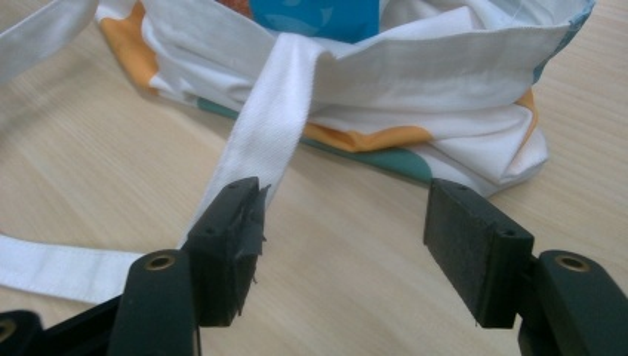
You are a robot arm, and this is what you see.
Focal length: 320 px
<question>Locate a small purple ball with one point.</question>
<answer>Not found.</answer>
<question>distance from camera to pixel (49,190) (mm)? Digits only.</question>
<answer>197</answer>
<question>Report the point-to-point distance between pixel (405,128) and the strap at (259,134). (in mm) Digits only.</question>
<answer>92</answer>
